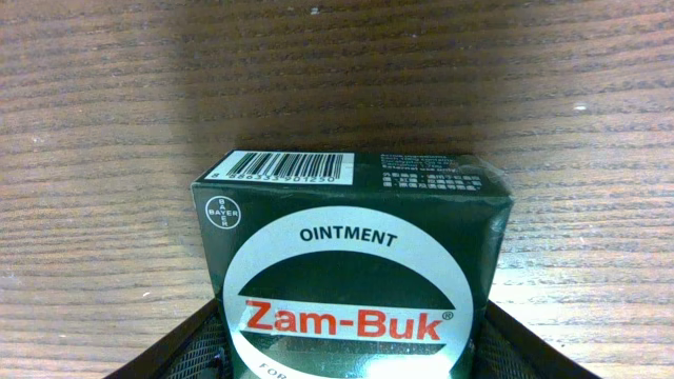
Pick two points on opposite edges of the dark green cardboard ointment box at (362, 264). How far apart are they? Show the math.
Actual span ≈ 5.8 cm
Endpoints: (207, 264), (495, 264)
Apparent span = 495 − 207 = 288 px
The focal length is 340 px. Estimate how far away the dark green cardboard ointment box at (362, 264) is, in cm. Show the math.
Distance = focal length × actual span ÷ apparent span = 340 × 5.8 ÷ 288 = 6.8 cm
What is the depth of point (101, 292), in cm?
11.4
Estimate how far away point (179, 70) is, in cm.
8.3
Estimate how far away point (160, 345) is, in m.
0.065
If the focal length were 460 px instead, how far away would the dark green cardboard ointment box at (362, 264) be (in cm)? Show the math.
Distance = focal length × actual span ÷ apparent span = 460 × 5.8 ÷ 288 = 9.3 cm
